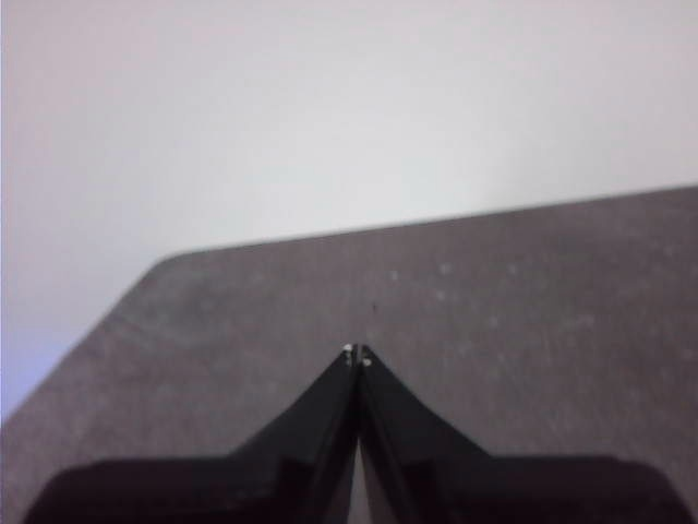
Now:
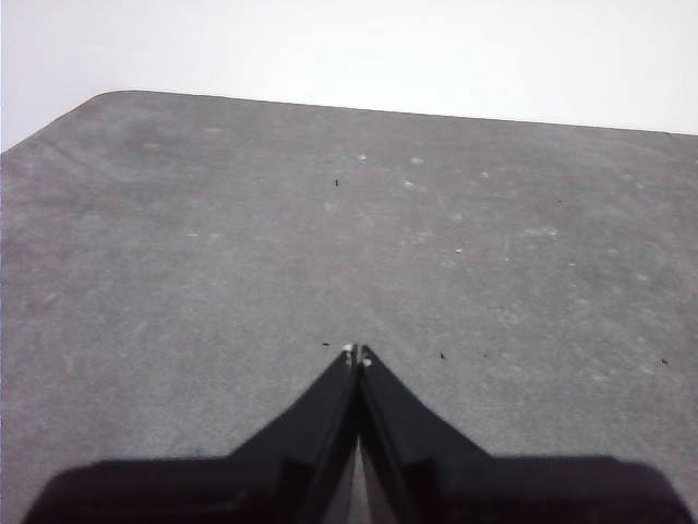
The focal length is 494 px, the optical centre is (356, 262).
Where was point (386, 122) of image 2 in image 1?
[411, 235]
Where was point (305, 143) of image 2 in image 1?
[341, 273]
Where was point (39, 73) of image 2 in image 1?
[105, 256]
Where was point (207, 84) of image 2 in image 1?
[247, 235]
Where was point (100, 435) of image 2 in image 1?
out of view
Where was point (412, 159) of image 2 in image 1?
[441, 269]
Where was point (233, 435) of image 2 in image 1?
out of view
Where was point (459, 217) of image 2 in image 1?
[495, 322]
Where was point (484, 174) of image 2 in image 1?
[512, 269]
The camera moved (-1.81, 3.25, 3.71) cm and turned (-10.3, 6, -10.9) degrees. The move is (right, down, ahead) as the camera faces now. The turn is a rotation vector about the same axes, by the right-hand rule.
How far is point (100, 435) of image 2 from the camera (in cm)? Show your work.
Same point in image 1: out of view, so can't triangulate
Depth by eye ≈ 24.8 cm
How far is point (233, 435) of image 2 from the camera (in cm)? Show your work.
Same point in image 1: out of view, so can't triangulate
Depth by eye ≈ 25.4 cm
